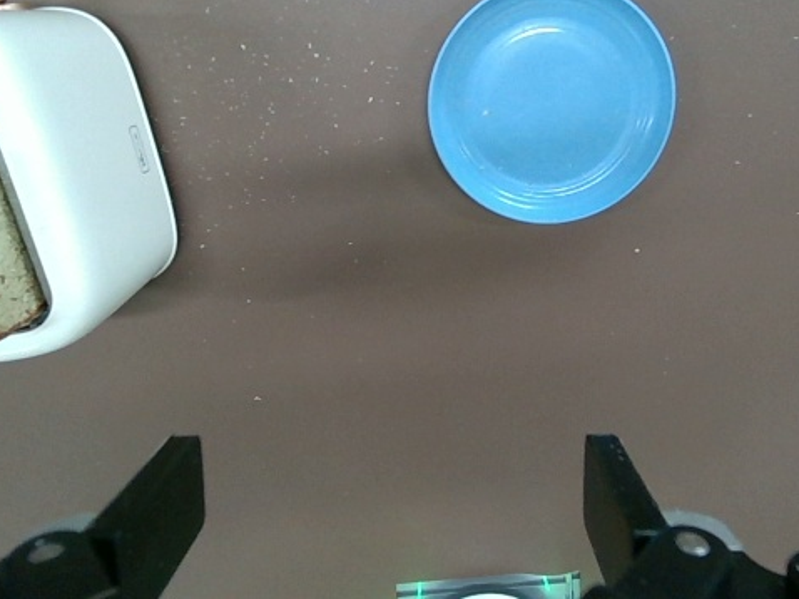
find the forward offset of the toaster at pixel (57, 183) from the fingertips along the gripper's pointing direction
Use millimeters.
Close to 238mm.
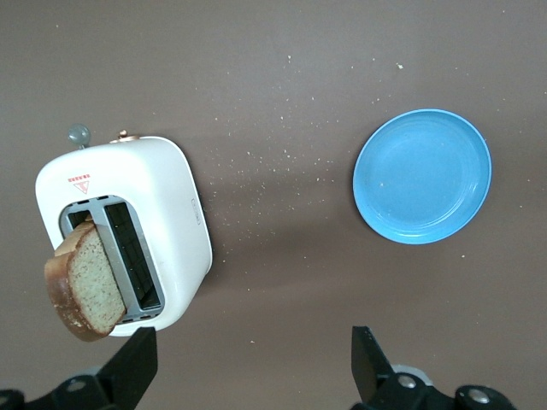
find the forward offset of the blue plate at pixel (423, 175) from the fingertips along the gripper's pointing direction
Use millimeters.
Close to 335mm.
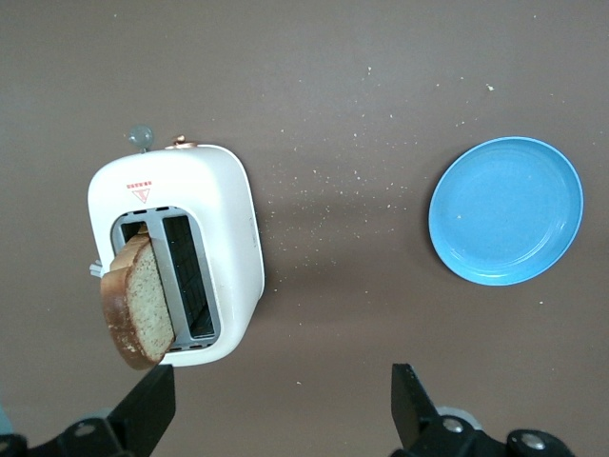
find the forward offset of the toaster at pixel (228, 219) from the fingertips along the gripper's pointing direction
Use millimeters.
Close to 202mm.
